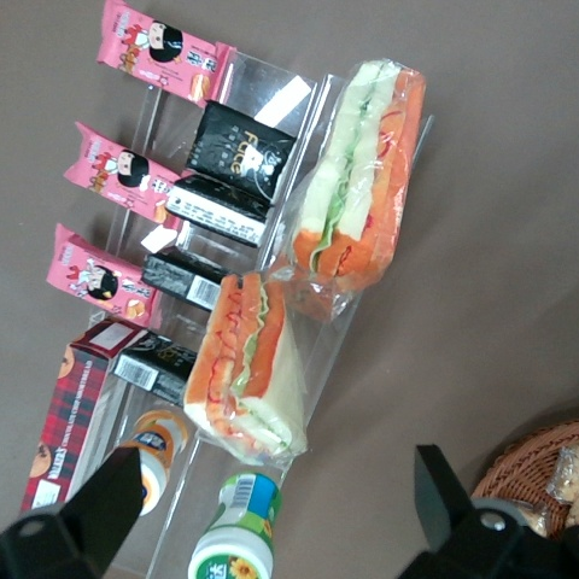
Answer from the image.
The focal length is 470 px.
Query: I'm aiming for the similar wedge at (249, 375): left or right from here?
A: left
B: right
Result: A
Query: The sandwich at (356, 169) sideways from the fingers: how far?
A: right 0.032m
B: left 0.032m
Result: A
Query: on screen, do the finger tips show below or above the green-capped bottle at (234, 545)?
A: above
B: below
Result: A
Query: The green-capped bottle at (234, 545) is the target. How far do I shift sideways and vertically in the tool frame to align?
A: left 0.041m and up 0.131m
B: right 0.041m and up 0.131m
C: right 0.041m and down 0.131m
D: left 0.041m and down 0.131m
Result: D
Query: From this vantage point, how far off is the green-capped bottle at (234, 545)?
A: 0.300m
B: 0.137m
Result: A
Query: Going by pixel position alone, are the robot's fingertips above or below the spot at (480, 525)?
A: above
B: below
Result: A
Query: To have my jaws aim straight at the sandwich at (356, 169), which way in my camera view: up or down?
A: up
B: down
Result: A
